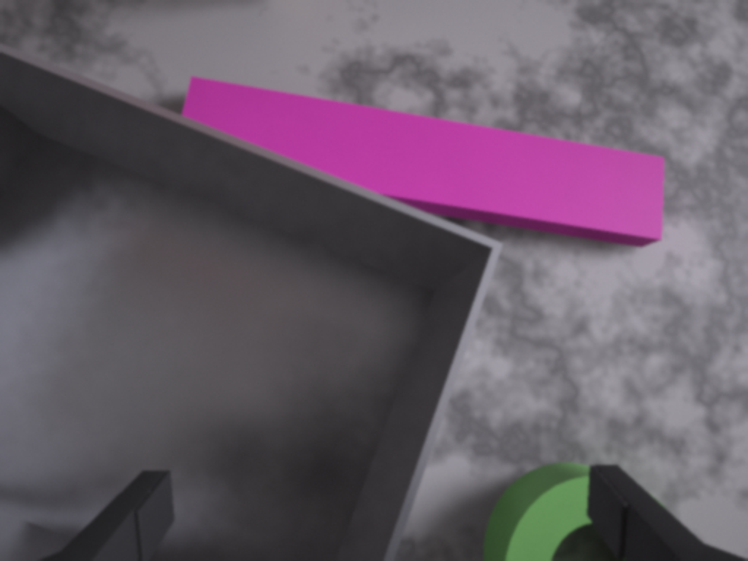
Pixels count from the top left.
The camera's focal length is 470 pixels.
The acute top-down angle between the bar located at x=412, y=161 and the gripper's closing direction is 9 degrees.
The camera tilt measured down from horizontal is 79 degrees.
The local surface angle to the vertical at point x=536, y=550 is 90 degrees.
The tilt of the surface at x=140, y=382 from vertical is 90 degrees.
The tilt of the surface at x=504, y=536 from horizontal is 88 degrees.
